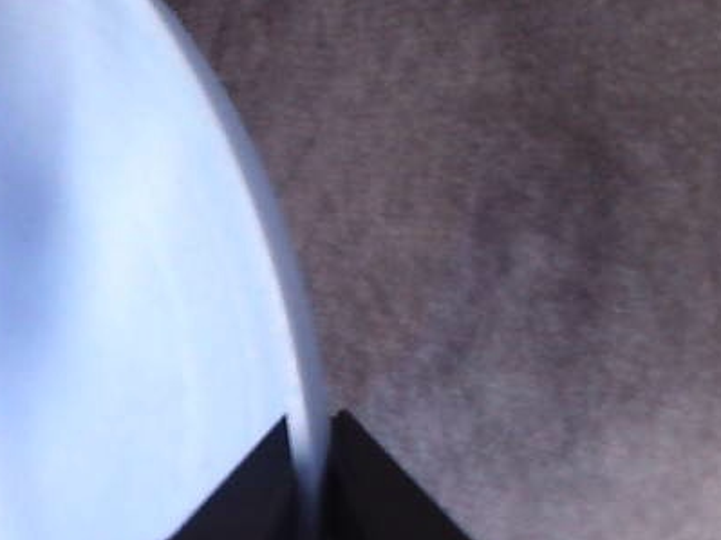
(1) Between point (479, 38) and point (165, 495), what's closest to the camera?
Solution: Closer: point (165, 495)
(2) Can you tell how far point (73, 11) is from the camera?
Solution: Depth: 13.6 cm.
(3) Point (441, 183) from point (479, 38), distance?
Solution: Just about 3.7 cm.
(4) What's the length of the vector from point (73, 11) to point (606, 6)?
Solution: I get 11.6 cm.
